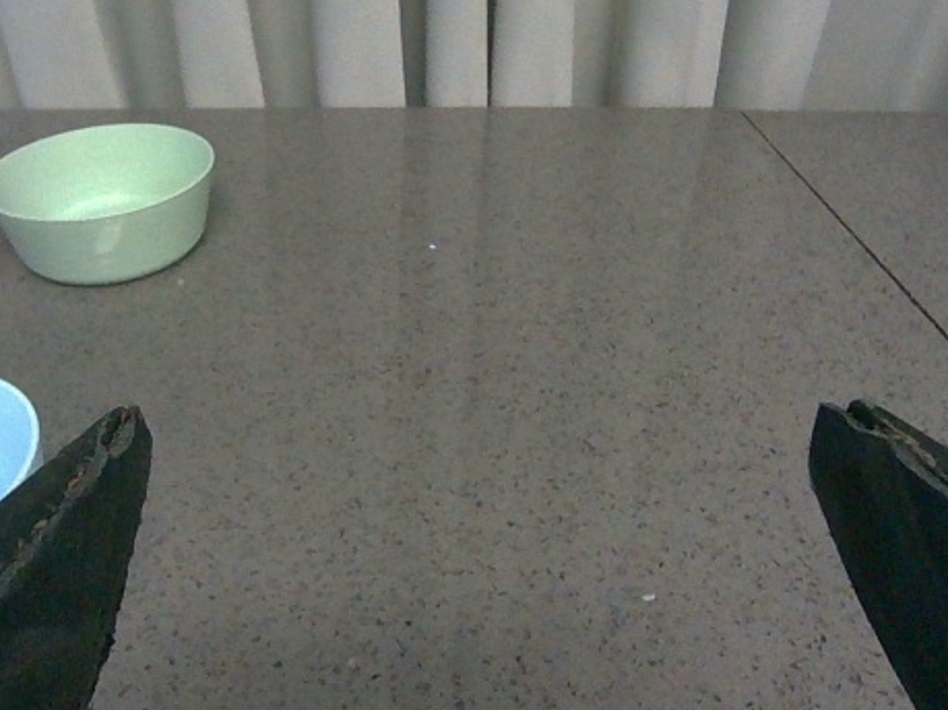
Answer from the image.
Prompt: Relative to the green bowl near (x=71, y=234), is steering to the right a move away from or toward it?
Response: away from

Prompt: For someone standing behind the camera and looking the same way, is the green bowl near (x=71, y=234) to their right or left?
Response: left

